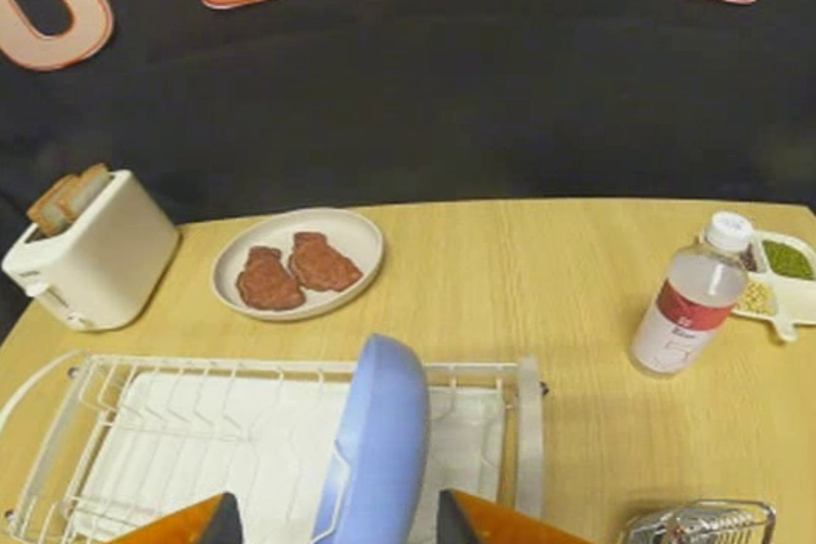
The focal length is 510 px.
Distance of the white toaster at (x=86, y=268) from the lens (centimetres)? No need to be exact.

Around 47 centimetres.

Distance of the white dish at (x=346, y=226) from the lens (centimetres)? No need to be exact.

Around 55 centimetres.

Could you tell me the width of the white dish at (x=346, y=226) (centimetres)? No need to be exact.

19 centimetres or so.

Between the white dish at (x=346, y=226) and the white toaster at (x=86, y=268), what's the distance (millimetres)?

About 286 millimetres, straight-line.

